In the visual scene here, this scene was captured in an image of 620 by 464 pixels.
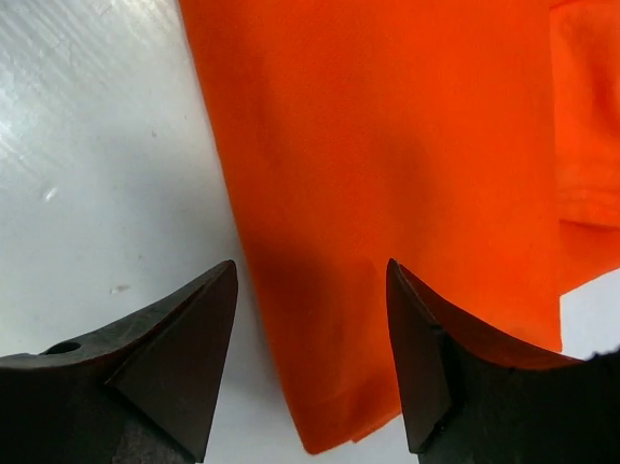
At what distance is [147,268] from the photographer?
0.514 ft

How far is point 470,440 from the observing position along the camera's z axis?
0.065 metres

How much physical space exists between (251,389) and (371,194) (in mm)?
101

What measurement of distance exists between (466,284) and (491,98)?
0.080 m

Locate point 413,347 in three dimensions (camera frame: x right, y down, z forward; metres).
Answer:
(0.025, 0.028, 0.101)

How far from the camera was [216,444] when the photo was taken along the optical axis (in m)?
0.191

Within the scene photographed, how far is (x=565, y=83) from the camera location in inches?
7.59

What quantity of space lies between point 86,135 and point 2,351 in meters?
0.079

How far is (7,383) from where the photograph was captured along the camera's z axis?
47 millimetres

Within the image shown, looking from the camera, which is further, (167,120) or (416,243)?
(416,243)

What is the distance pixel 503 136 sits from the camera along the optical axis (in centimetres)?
17.2

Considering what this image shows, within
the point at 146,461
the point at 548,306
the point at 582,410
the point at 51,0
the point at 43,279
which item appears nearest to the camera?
the point at 582,410

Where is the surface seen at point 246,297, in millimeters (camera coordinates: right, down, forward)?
(-26, 27, 175)

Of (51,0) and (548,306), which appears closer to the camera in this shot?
(51,0)

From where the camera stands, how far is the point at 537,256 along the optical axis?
19.7 centimetres

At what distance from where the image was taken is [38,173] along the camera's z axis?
0.443 feet

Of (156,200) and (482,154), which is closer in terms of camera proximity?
(156,200)

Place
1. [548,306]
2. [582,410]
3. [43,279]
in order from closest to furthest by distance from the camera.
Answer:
[582,410]
[43,279]
[548,306]

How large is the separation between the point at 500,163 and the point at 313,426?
0.447ft

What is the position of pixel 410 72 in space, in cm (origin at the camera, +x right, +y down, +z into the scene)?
(3.7, -5.9, 15.3)

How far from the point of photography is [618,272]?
27.1cm

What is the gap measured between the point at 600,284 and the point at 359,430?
193 mm

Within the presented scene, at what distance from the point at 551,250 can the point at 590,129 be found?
0.067 metres
